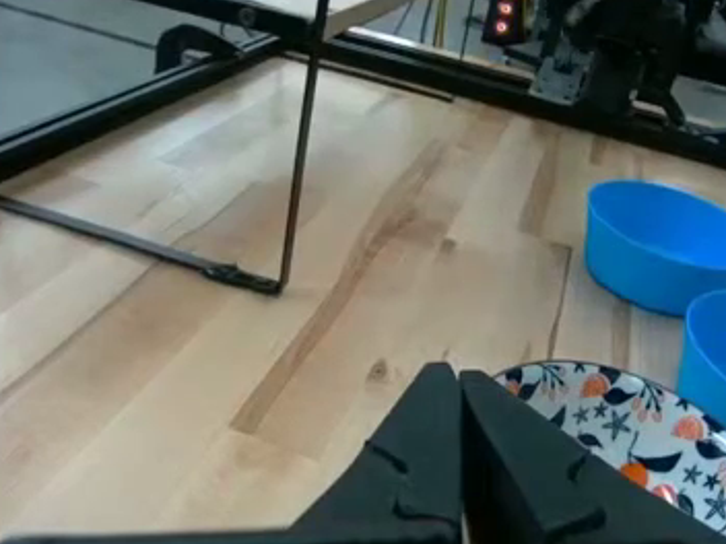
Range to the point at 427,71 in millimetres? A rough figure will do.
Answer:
approximately 760 millimetres
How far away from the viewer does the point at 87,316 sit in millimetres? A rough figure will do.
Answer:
approximately 358 millimetres
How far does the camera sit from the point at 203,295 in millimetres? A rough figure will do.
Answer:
approximately 387 millimetres
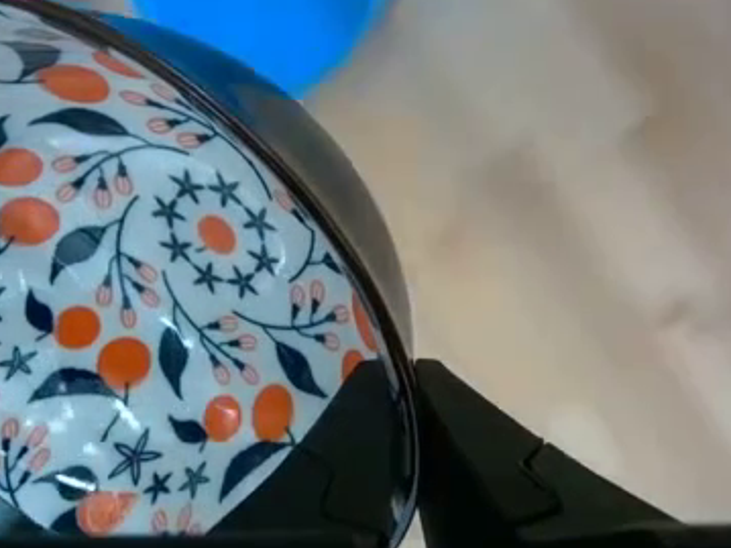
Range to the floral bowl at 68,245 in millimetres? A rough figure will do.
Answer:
approximately 152 millimetres
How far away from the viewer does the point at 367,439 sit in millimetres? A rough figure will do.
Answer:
approximately 76 millimetres
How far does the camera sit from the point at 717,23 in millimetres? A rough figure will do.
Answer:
approximately 231 millimetres
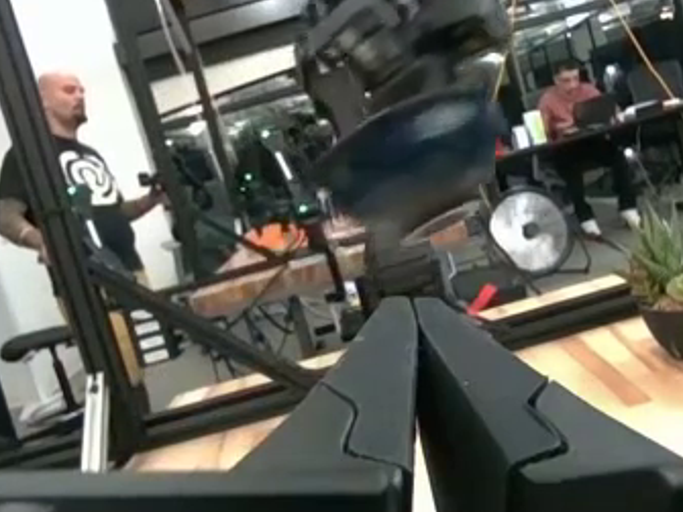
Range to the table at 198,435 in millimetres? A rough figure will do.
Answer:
approximately 811 millimetres
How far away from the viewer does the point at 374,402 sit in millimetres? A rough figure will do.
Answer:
approximately 71 millimetres
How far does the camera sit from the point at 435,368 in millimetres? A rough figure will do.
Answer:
approximately 88 millimetres
